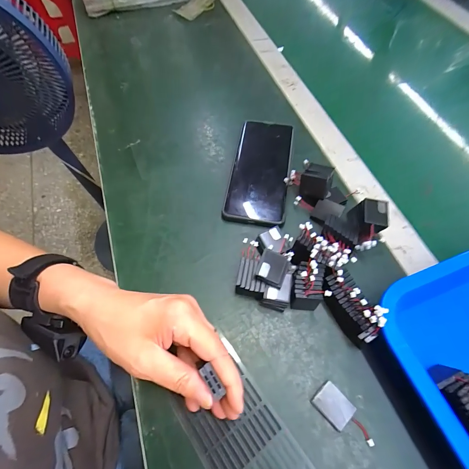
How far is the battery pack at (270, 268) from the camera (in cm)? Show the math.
Opposite edges: (278, 253), (266, 284)
True size across the view ≈ 3.4 cm
Apparent size = √((278 − 266)² + (284 − 253)²) = 33 px
Focal length ≈ 270 px
Distance = focal length × true size ÷ apparent size = 270 × 3.4 ÷ 33 = 27.8 cm
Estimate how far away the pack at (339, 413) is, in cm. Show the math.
Opposite edges: (319, 389), (373, 447)
True size across the view ≈ 6.8 cm
Apparent size = √((373 − 319)² + (447 − 389)²) = 79 px
Distance = focal length × true size ÷ apparent size = 270 × 6.8 ÷ 79 = 23.2 cm
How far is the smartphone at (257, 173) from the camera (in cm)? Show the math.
Opposite edges: (264, 122), (252, 223)
True size across the view ≈ 13.4 cm
Apparent size = √((264 − 252)² + (223 − 122)²) = 102 px
Distance = focal length × true size ÷ apparent size = 270 × 13.4 ÷ 102 = 35.5 cm
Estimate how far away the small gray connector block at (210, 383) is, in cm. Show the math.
Opposite edges: (202, 365), (222, 398)
True size across the view ≈ 2.8 cm
Apparent size = √((222 − 202)² + (398 − 365)²) = 39 px
Distance = focal length × true size ÷ apparent size = 270 × 2.8 ÷ 39 = 19.4 cm
